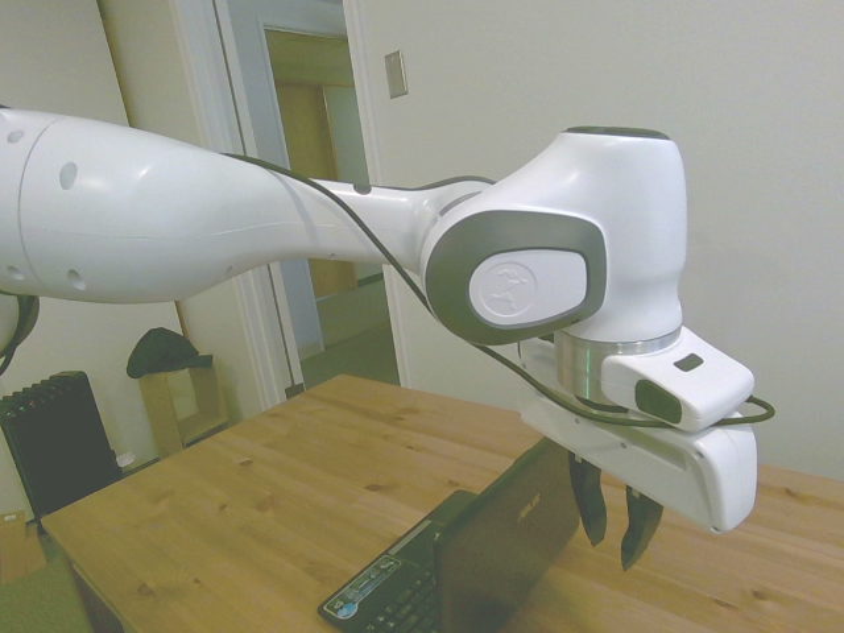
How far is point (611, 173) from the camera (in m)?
0.298
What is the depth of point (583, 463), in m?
0.430
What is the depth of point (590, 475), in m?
0.432
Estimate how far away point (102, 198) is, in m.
0.267
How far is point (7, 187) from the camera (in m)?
0.264
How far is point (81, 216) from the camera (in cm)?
26.6
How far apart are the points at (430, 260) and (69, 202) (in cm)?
19.2
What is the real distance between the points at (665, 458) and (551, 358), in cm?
11.5
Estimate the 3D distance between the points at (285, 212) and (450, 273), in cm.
14.7
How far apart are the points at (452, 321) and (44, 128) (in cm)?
24.9
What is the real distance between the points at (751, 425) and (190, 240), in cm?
35.8
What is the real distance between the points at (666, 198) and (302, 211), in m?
0.247
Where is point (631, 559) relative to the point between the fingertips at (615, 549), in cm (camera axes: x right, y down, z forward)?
0.2, -0.5, -3.0
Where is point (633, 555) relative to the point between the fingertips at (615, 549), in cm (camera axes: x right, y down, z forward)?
0.2, -1.0, -3.4
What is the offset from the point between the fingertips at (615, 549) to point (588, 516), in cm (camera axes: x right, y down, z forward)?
-2.3, -2.8, 0.0
